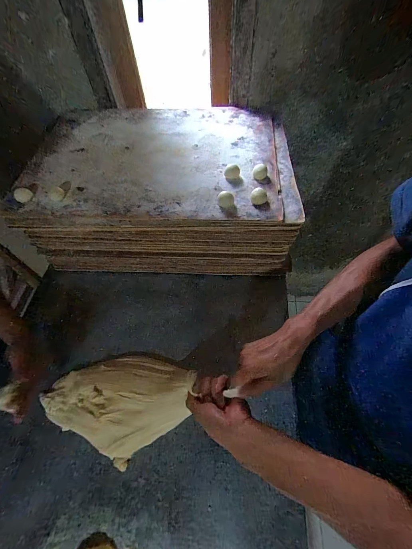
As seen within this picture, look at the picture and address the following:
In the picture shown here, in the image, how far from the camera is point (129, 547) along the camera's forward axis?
1.228ft

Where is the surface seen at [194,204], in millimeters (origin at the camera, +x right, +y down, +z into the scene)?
(-24, -144, 501)

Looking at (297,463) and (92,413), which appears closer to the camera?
(297,463)

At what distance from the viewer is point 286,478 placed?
1.078 ft

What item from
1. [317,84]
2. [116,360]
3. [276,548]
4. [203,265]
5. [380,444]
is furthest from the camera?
[317,84]

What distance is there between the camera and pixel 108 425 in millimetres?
435

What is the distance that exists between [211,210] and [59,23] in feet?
1.853

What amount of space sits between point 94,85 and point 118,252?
0.515 meters

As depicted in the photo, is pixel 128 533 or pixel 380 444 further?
pixel 128 533

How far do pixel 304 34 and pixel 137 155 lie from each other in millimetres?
450

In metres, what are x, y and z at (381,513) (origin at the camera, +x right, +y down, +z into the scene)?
(0.207, 0.282, 0.288)

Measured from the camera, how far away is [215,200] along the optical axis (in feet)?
1.656

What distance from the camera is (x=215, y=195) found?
0.514m

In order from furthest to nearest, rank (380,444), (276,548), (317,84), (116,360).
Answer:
1. (317,84)
2. (116,360)
3. (276,548)
4. (380,444)

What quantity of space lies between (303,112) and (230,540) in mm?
954

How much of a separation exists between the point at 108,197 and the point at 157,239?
0.449 feet

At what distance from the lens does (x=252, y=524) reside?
382 mm

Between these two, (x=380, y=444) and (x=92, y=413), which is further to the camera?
(x=92, y=413)

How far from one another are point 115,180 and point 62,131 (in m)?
0.274

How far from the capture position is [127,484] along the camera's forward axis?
419mm

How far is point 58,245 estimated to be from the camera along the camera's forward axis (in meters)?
0.585

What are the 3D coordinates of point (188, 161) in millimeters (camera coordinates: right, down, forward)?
(-41, -268, 580)

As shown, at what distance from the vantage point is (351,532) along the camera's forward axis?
0.286m
